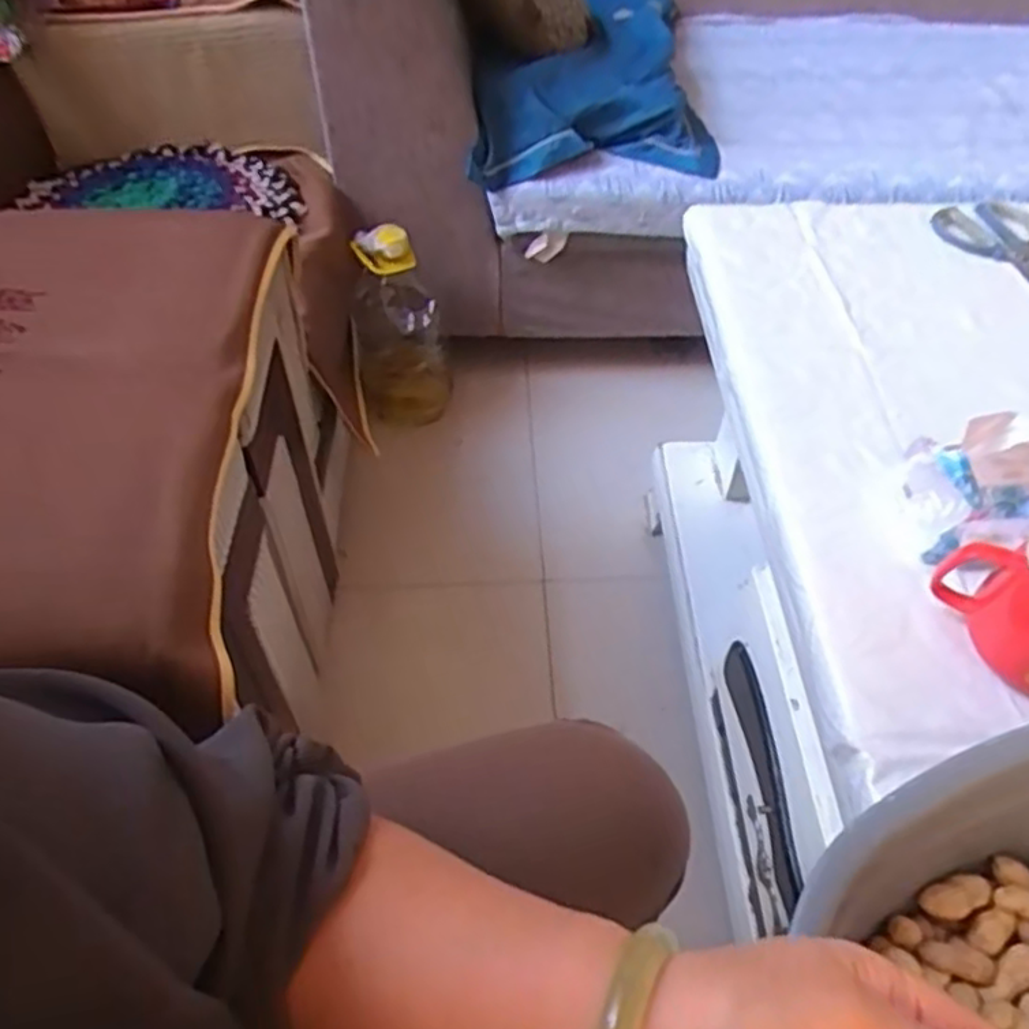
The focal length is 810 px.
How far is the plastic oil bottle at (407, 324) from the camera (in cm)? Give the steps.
Edges: (375, 226), (415, 426)
Physical size ≈ 35.3 cm
Apparent size = √((415 − 375)² + (426 − 226)²) = 204 px
Depth = focal length × physical size ÷ apparent size = 810 × 35.3 ÷ 204 = 140.2 cm
